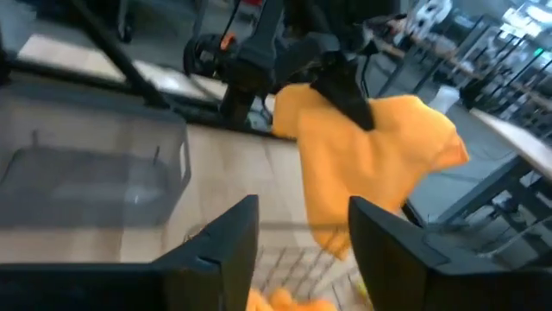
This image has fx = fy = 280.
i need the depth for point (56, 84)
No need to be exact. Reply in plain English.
Looks like 42 centimetres.
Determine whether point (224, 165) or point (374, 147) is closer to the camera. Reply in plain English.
That would be point (374, 147).
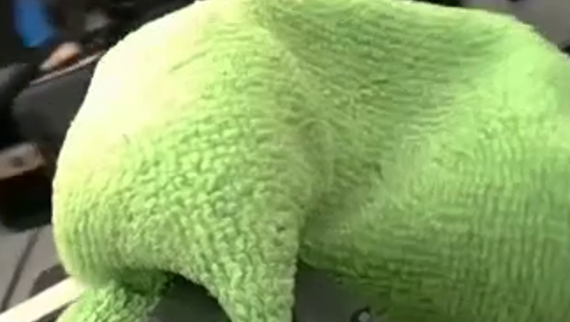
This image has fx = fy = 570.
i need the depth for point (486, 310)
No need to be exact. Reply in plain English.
Looks like 11 centimetres.
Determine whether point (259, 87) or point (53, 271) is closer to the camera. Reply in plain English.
That would be point (259, 87).
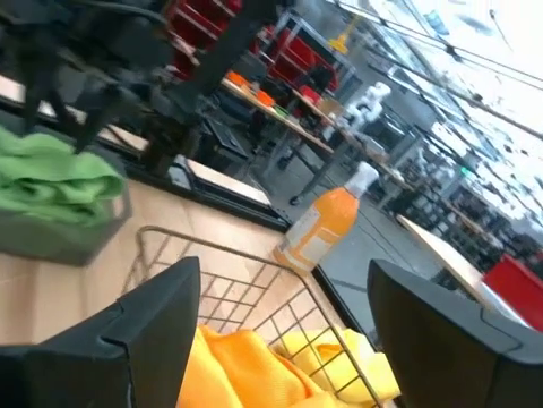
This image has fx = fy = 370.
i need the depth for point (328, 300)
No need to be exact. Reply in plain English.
Looks like 73 centimetres.
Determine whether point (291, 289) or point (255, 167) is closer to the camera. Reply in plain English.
That would be point (291, 289).
